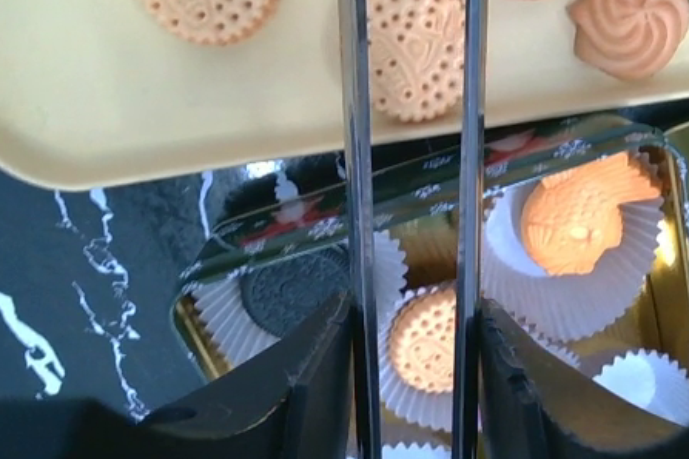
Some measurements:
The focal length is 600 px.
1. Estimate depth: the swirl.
0.200 meters or so.
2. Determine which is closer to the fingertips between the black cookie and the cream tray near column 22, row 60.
Nearer: the black cookie
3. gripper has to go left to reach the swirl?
No
